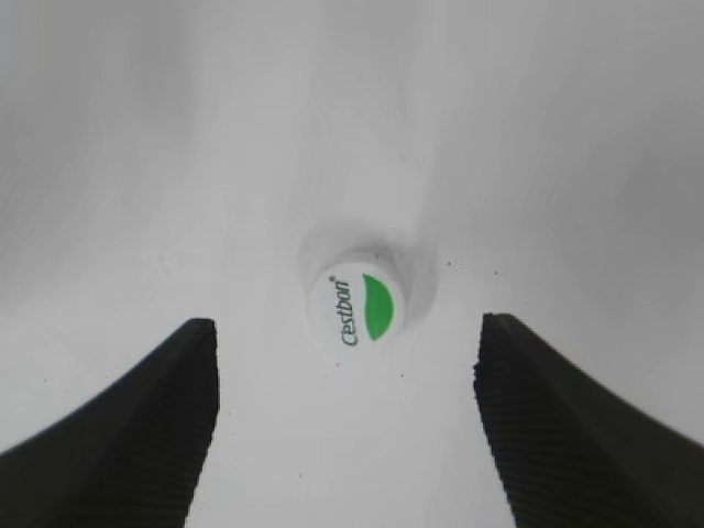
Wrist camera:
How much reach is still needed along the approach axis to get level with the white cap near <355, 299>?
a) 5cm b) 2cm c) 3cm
a
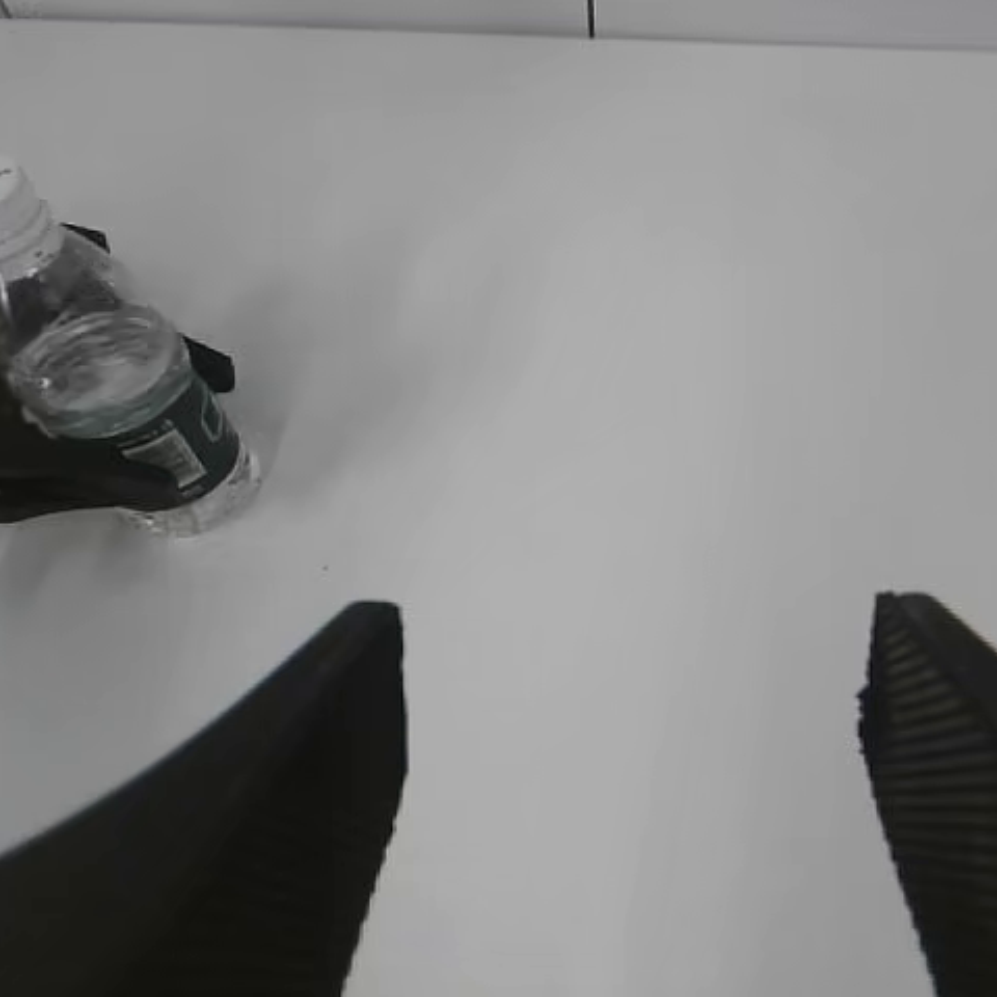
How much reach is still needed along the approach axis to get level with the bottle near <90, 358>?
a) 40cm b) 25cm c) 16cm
b
